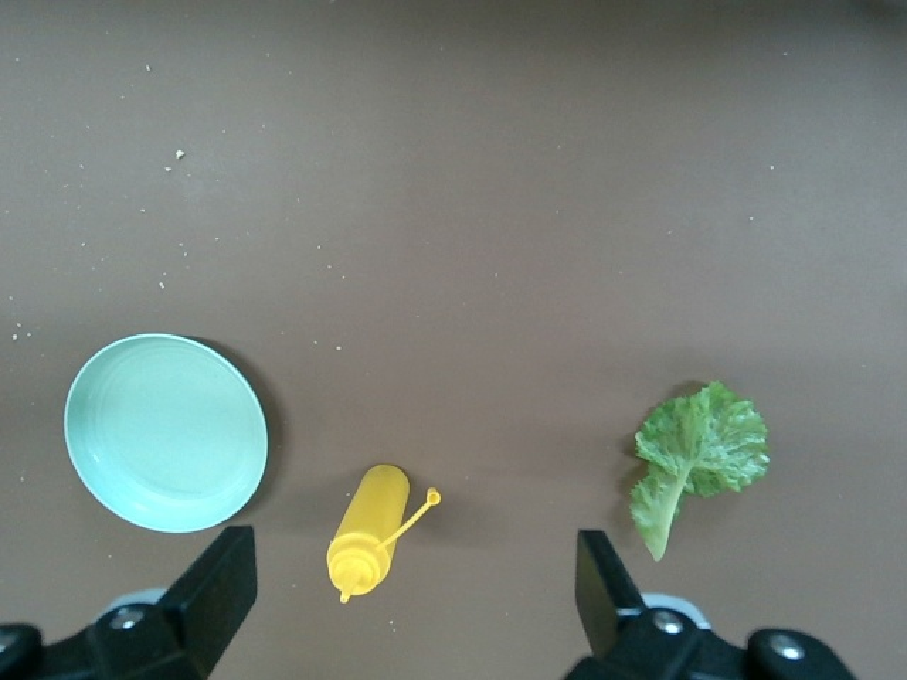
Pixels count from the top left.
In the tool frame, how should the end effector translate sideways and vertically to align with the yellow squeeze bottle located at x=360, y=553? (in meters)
left: 0.06 m; down: 0.12 m
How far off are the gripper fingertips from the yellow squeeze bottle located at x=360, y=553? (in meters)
0.26 m
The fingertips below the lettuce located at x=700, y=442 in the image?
yes
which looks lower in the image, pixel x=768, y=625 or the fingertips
pixel x=768, y=625
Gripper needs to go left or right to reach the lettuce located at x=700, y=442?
right
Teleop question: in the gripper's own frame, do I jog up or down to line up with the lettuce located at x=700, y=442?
down
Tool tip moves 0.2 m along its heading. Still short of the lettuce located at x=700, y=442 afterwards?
yes
